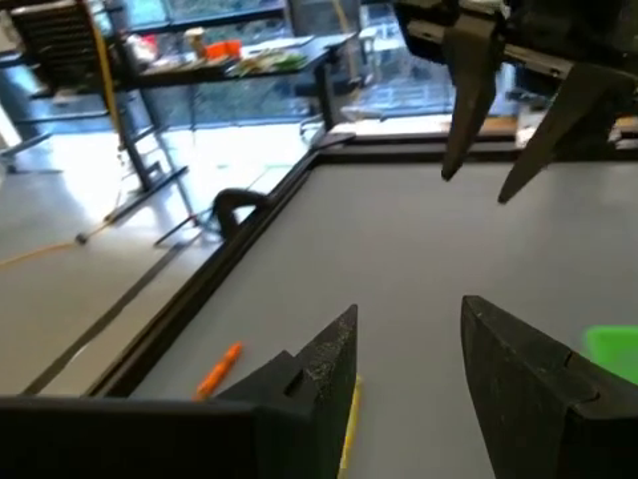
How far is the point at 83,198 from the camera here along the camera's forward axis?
9.993 ft

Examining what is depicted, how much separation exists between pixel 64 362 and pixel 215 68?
1.319 meters

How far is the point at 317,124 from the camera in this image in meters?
3.322

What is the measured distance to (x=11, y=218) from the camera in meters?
2.974

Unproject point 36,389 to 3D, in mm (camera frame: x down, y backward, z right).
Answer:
(523, -1585, -980)

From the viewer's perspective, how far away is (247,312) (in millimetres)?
385

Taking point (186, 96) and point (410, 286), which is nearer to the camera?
point (410, 286)

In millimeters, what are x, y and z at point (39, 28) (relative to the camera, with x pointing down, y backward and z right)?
(-918, -1994, -1211)

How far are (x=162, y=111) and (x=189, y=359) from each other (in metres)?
3.666

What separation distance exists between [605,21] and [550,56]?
29 millimetres

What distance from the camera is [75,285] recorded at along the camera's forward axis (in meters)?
2.133

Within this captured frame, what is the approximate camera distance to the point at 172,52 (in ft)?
7.977

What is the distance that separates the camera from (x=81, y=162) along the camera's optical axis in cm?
359.3

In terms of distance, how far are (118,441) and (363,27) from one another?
3380 millimetres

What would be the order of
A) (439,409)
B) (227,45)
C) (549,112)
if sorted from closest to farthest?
(549,112)
(439,409)
(227,45)

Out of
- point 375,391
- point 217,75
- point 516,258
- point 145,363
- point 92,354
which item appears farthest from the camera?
point 217,75

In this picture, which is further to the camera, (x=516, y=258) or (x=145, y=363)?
(x=516, y=258)

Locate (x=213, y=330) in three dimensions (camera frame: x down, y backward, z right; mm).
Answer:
(77, -374, -88)

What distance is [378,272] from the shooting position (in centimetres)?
39.7

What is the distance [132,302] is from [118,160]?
179.7cm

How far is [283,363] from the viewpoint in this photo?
71 millimetres

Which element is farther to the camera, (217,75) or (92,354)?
(217,75)

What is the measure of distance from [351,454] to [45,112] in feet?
13.982
